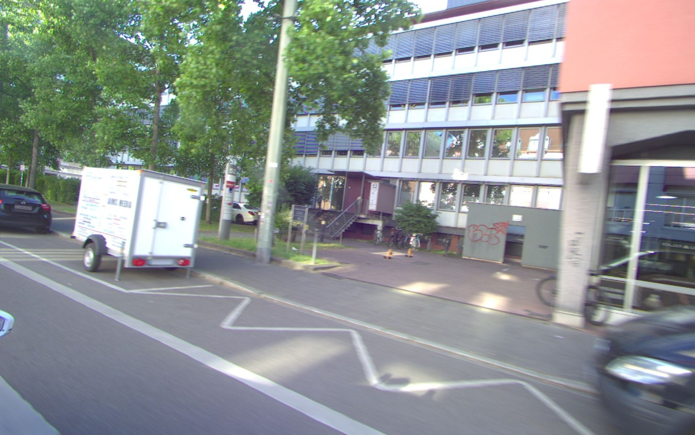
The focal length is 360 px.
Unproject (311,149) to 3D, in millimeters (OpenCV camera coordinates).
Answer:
(-3044, -6043, 29045)

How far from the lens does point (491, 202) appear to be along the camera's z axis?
2199 centimetres

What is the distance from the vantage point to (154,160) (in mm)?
16106

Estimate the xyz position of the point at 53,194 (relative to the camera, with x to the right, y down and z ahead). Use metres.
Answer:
(-22.42, -2.37, 27.08)

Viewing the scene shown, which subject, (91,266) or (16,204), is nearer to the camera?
(91,266)

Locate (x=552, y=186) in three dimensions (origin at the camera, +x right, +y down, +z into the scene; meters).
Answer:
(11.54, -2.22, 20.27)

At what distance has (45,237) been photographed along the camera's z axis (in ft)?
38.0

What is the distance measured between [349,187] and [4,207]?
19686 millimetres

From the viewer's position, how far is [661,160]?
22.7ft

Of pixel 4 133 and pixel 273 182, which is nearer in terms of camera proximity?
pixel 273 182

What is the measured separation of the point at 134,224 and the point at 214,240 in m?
6.84

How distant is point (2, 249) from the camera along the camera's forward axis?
8.51 m

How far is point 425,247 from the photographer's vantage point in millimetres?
24084

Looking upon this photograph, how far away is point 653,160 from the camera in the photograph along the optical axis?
22.9ft

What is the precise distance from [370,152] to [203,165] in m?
11.2

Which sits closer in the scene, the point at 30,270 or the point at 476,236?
the point at 30,270

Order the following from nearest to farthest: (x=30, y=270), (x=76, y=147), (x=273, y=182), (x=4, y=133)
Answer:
(x=30, y=270)
(x=273, y=182)
(x=76, y=147)
(x=4, y=133)

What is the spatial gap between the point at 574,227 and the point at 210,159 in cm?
2065

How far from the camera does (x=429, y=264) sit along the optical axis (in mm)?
14473

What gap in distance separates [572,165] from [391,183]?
18888mm

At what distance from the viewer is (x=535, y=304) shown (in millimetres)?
8305

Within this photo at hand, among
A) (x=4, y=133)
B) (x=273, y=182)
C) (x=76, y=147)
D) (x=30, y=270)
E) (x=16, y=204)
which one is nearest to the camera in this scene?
(x=30, y=270)

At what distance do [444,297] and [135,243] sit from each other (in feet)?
21.3
